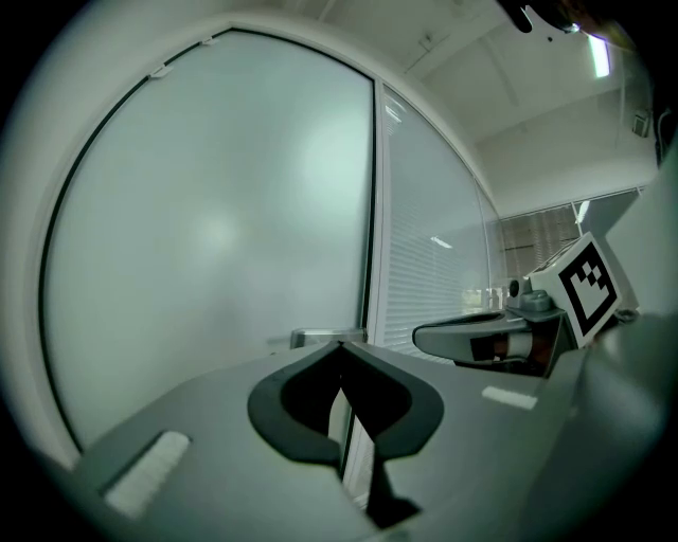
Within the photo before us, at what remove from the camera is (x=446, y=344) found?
0.121 metres

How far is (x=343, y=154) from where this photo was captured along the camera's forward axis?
40.4 centimetres

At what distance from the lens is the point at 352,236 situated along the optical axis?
0.396 m

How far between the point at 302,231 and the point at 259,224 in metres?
0.091

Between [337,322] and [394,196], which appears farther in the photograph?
[394,196]

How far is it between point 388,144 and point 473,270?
83.2 cm

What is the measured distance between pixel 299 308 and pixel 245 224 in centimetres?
20.0

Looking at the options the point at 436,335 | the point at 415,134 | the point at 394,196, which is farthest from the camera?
the point at 415,134

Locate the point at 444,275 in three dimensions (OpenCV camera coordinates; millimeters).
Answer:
(431, 30, 594)

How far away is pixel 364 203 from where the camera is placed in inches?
16.59

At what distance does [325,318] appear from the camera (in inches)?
13.64

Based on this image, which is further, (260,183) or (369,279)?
(369,279)

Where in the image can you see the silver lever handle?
[317, 337]

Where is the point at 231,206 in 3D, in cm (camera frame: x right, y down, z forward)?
(-21.2, -12.0, 26.6)

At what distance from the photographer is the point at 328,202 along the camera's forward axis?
37.1 centimetres

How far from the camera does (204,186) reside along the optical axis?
23.9 centimetres

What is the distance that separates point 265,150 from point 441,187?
77.6 cm

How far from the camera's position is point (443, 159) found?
0.764 metres
